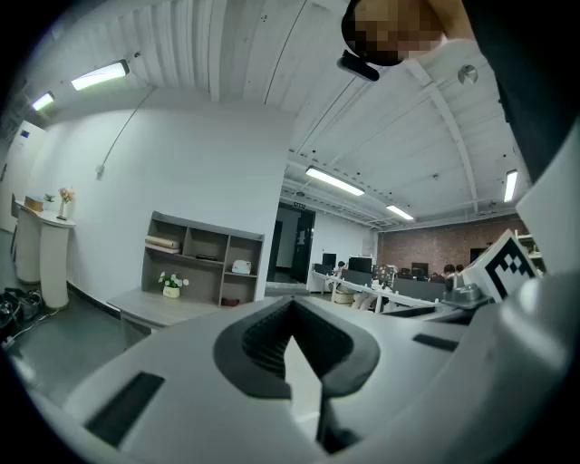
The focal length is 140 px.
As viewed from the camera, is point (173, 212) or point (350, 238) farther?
point (350, 238)

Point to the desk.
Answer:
(159, 310)

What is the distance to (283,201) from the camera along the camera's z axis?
156.79 inches

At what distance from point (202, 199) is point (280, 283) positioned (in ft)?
10.85

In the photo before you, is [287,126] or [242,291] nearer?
[242,291]

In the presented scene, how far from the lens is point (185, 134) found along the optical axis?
3.015 ft

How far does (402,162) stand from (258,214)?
2537 mm

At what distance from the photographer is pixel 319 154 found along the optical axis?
2.16m

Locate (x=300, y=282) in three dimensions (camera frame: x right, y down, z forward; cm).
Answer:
(31.9, 160.4, 413.6)

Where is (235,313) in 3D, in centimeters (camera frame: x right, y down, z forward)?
(-3.6, 5.3, 7.7)

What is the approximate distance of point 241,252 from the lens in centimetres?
104.8

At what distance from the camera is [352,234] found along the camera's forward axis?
4.92 m

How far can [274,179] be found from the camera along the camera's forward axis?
1224 millimetres

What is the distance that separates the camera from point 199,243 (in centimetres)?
93.8

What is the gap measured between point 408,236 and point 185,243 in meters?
6.11

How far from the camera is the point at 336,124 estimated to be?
149.2cm

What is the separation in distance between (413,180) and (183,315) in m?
3.85
